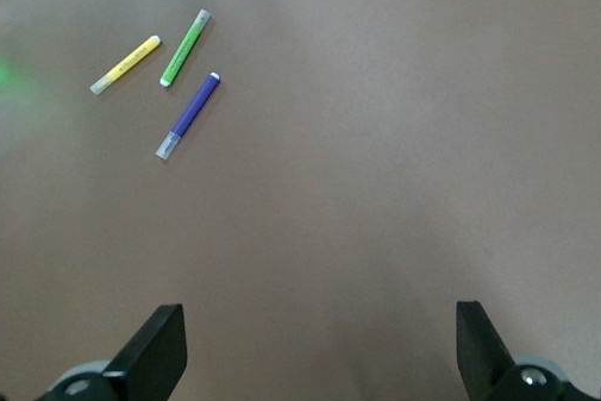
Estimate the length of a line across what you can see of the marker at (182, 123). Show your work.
Real size: about 13.0 cm
Edge pixels: (161, 156), (216, 74)
Size in the image = sqrt((216 - 161)^2 + (156 - 74)^2) = 99 px
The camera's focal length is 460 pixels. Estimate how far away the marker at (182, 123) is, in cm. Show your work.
Depth = focal length * real size / size in the image = 460 * 13.0 / 99 = 60.4 cm
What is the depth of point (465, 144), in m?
0.456
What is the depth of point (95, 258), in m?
0.564
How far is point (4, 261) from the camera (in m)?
0.623
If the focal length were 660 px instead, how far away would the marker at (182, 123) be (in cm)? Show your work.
Depth = focal length * real size / size in the image = 660 * 13.0 / 99 = 86.7 cm
